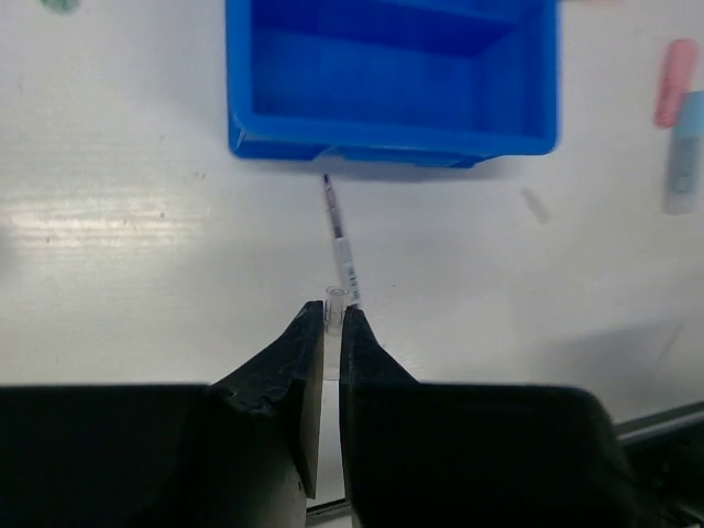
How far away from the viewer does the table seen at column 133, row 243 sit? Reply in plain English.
Roughly 264 mm from the viewpoint.
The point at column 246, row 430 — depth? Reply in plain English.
Its depth is about 46 mm.
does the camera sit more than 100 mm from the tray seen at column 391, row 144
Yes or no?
yes
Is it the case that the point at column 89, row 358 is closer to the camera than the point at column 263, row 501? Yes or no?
no
